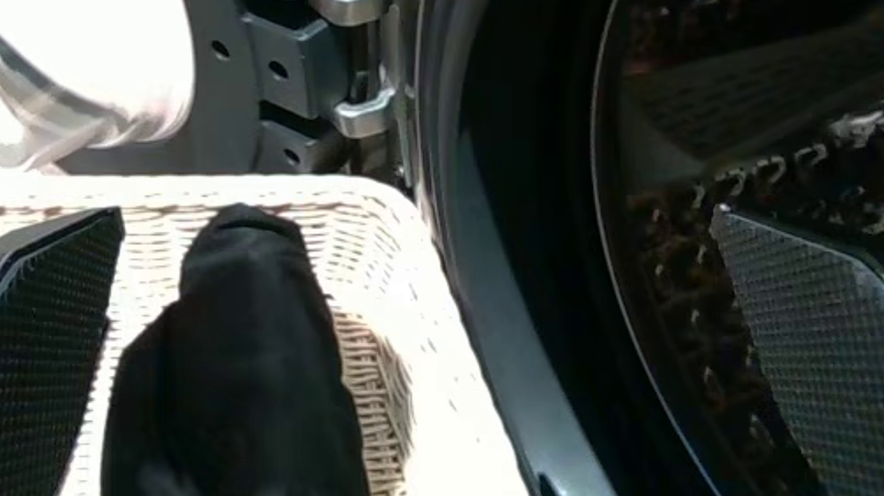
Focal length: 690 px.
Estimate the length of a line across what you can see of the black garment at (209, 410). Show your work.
True size ≈ 10.8 cm
Edges: (108, 424), (348, 391)
Size in pixels = √((348 − 108)² + (424 − 391)²) = 242 px
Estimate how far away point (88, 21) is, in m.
0.315
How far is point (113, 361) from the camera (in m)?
0.328
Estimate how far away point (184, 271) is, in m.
0.339
